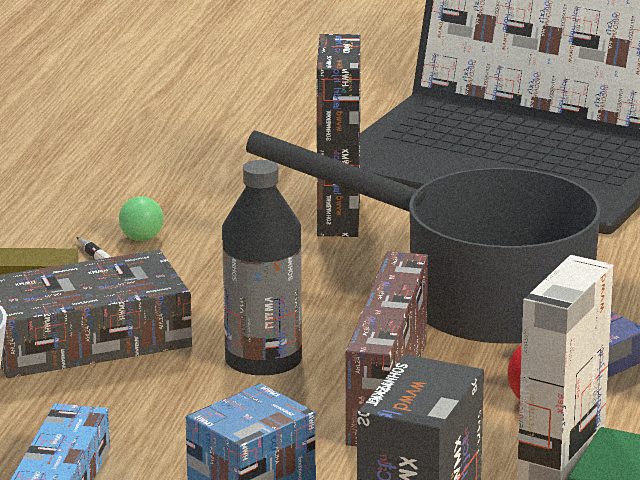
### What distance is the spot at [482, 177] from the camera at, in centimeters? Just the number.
228

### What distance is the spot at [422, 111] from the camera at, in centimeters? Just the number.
262

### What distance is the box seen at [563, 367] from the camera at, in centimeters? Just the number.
187

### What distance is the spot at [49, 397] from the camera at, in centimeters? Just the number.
209

